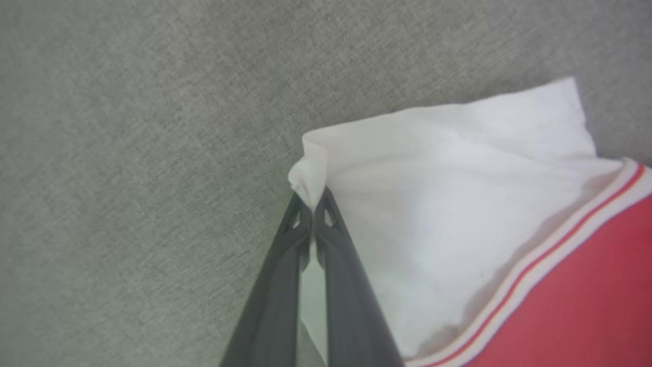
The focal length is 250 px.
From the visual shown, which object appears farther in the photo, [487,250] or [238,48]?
[487,250]

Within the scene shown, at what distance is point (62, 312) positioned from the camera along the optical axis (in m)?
0.119

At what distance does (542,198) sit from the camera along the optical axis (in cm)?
10.8

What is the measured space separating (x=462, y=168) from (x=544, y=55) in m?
0.050

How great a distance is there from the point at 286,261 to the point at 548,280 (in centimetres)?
12.4

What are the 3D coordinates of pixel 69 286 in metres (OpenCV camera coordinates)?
(-0.126, 0.054, 0.114)

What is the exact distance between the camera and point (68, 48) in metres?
0.090

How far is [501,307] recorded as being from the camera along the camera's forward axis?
112 mm

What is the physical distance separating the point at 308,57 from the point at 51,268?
156 millimetres

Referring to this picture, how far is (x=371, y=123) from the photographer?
0.095 meters

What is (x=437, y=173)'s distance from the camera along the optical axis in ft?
0.334

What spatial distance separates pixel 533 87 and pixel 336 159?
0.080 metres

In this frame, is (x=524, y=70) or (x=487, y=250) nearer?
(x=524, y=70)

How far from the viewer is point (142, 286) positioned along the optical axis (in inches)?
4.46

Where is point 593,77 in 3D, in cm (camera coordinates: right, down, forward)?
(10.3, -3.8, 9.0)

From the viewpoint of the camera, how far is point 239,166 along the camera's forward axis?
0.098m

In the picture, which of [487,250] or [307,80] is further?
[487,250]

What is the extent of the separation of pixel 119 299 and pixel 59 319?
0.140ft

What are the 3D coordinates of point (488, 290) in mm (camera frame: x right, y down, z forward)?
(76, 54, 114)

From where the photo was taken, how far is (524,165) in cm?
10.3

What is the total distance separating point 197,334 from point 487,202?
0.150m
